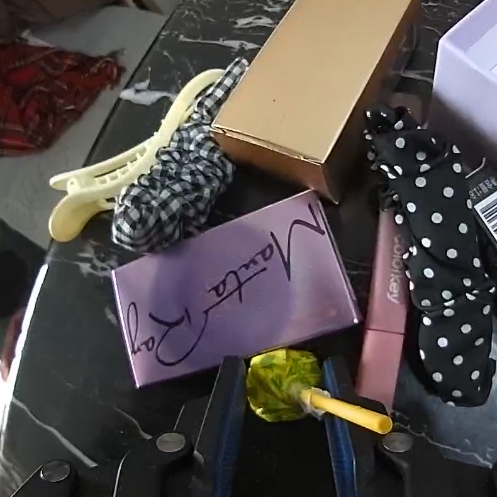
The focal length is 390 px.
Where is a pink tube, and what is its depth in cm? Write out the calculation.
Location: (387, 302)
Edges: (368, 306), (407, 311)
Size in pixels = √((407 − 368)² + (311 − 306)²) = 39 px
True size ≈ 1.3 cm
Distance = focal length × true size / size in pixels = 390 × 1.3 / 39 = 13.0 cm
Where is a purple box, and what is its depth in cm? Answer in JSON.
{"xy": [228, 289], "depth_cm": 13.5}
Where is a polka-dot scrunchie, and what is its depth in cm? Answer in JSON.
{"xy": [442, 264], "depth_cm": 10.8}
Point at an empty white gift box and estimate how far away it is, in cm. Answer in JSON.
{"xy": [455, 100], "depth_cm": 10.8}
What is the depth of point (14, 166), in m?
0.551
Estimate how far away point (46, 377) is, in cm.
17.0
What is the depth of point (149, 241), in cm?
13.7
